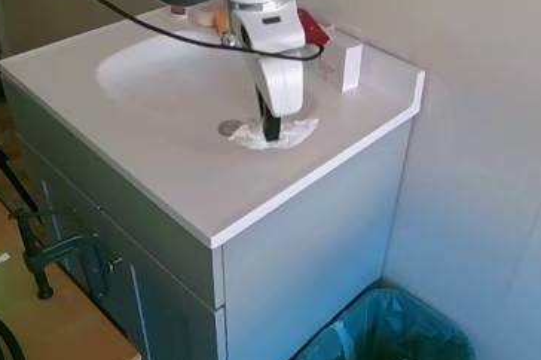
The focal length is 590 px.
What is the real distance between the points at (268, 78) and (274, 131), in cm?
15.3
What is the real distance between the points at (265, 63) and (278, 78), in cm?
2.3
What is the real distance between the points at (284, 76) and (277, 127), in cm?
14.4
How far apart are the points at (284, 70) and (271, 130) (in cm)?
15.1
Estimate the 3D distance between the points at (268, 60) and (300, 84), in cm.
4.8
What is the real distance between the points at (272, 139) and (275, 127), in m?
0.02
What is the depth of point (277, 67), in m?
0.66
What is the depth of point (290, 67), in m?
0.67
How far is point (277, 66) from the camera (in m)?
0.66
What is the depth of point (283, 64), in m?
0.67
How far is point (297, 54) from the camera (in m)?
0.67
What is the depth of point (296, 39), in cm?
65.9
